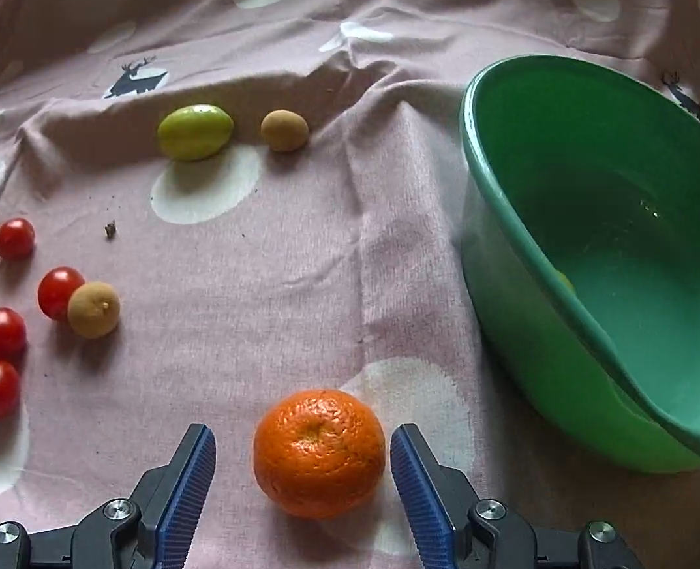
**What's the spatial distance between the point at (197, 232) and the cloth-covered tabletop at (240, 286)?**
Roughly 4.1 centimeters

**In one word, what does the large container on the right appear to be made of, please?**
Plastic

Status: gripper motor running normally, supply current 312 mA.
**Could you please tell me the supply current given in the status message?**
312 mA

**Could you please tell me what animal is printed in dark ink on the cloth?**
A deer with antlers

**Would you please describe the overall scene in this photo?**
A gripper with two dark jaws is positioned around an orange citrus fruit on a pinkish patterned cloth. Several small red round fruits, two small brownish round items and a green oval fruit lie further away. A large green container stands on the right.

**Straight-line distance, the green bowl at (507, 247) to the point at (191, 446)?**
Roughly 9.4 centimeters

**What depth would a depth sensor at the camera report for the green bowl at (507, 247)?**
Roughly 9.2 centimeters

